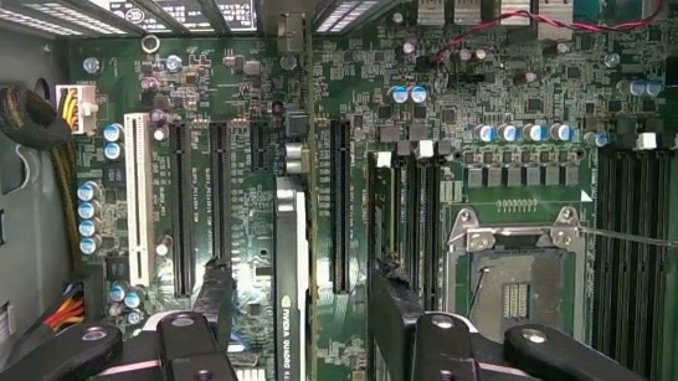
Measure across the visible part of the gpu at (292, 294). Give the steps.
Real size ≈ 1.2 cm
Endpoints: (273, 294), (306, 294)
Size in pixels = 306 - 273 = 33 px
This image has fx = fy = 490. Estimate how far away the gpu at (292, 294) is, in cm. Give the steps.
Distance from the camera = focal length · real size / size in pixels = 490 · 1.2 / 33 = 17.8 cm
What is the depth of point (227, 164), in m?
0.252
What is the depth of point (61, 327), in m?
0.216
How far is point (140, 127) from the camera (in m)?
0.237
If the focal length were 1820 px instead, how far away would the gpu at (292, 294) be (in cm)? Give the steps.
Distance from the camera = focal length · real size / size in pixels = 1820 · 1.2 / 33 = 66.2 cm
